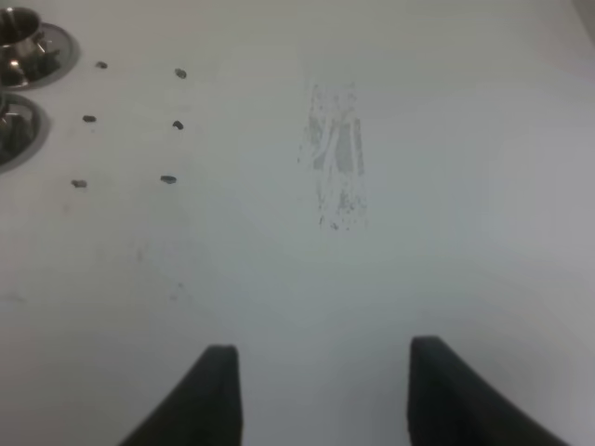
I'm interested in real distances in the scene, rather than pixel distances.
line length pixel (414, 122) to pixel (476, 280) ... 16cm
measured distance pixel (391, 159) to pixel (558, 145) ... 15cm
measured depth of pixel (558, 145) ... 49cm
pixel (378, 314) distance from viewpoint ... 39cm
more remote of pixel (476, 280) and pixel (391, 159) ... Pixel (391, 159)
